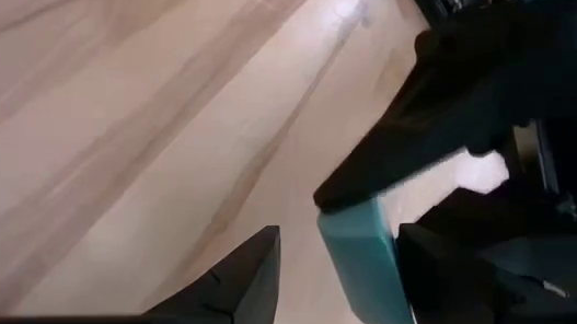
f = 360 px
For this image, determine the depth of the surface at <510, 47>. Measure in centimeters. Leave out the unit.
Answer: 10.0
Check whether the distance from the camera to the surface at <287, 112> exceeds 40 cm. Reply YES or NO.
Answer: NO
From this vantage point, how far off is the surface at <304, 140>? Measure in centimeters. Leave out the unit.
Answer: 23.3
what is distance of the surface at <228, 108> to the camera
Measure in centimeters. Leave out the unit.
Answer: 19.6
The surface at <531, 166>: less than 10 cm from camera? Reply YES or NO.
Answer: NO
